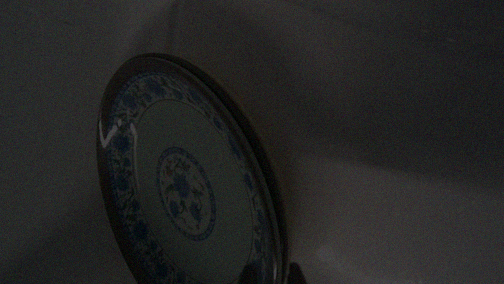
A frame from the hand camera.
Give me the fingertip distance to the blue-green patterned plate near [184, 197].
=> 2.9 in
